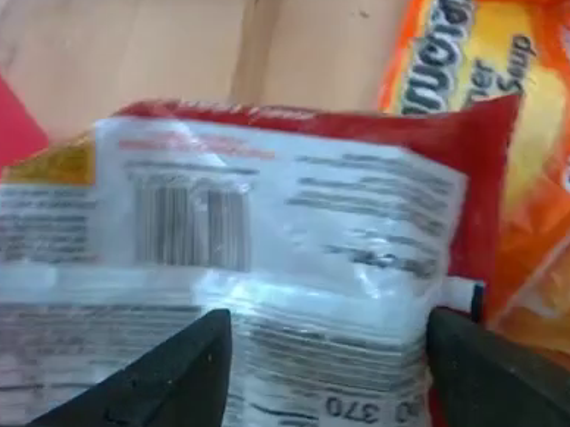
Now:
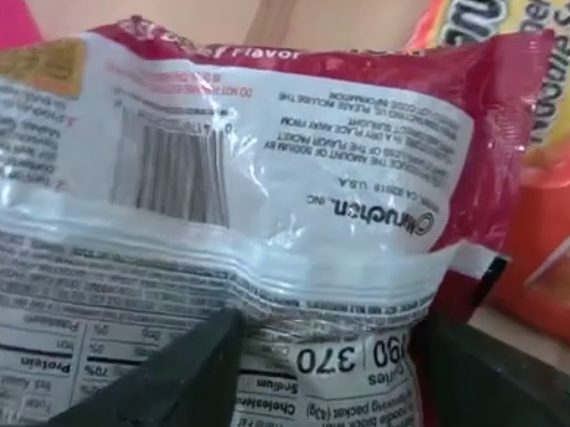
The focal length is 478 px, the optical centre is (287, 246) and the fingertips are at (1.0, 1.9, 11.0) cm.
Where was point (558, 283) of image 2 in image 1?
[516, 326]
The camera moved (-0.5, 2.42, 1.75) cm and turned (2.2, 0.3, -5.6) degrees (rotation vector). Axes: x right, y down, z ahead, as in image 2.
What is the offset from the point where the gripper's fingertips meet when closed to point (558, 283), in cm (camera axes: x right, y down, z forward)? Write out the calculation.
Match in image 1: (516, 326)
Lens distortion: small
Corrected for the turn = (516, 326) rotated by (-2.2, -0.3, 5.6) degrees = (505, 367)
Parallax in y = 367 - 283 = 84 px
Pixels from centre = 367 - 246 = 121 px
Depth = (focal length * move down - pixels from centre * move ahead) / parallax = (478 * 2.42 - 121 * 1.75) / 84 = (1156.76 - 211.75) / 84 = 945.01 / 84 = 11.3 cm
Right of the camera = (x - centre x) * depth / focal length = (558 - 287) * 11.3 / 478 = 6.4 cm
Down from the camera = (y - centre y) * depth / focal length = (283 - 246) * 11.3 / 478 = 0.9 cm
From the fingertips = (right, down, depth) - fingertips = (6.4, 0.9, 11.3) - (1.0, 1.9, 11.0) = (5.4, -1.0, 0.3) cm
Would closing now pinch that exact spot? no
